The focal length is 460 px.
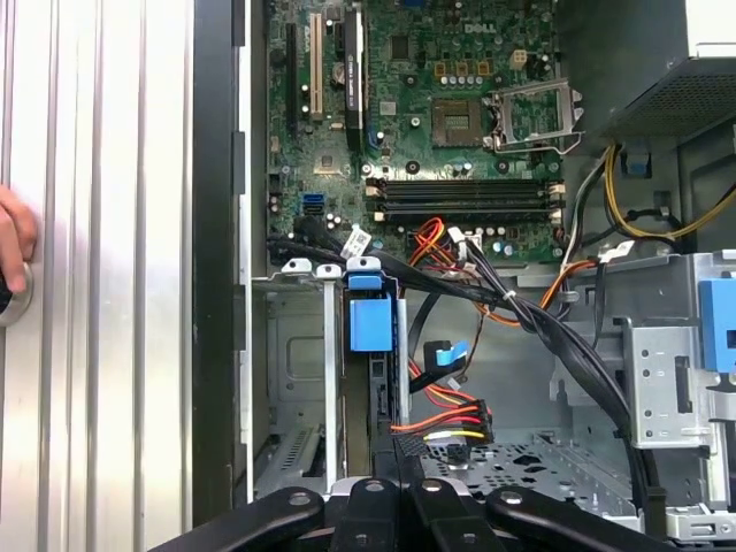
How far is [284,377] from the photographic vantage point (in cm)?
38.0

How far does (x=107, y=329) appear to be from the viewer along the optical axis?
1.272ft

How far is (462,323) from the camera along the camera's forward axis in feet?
1.274

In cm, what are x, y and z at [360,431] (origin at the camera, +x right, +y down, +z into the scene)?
(-0.2, 7.7, 23.3)

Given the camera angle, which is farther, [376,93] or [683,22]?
[376,93]

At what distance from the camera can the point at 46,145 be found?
0.395m

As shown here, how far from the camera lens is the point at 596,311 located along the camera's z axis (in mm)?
302

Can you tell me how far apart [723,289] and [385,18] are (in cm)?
32.4

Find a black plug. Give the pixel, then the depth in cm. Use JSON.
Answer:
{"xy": [484, 423], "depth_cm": 25.1}

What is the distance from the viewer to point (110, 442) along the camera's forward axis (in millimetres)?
382

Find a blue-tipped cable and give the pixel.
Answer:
(445, 357)

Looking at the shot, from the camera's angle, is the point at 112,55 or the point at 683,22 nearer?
the point at 683,22

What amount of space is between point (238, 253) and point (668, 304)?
233 millimetres

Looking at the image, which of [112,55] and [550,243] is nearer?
[550,243]

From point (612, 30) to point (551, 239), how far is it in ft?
0.507

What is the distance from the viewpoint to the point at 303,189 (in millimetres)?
375

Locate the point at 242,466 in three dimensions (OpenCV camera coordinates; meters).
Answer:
(-0.059, 0.089, 0.217)

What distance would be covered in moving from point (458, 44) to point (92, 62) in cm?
32.1

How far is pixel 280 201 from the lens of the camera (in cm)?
37.3
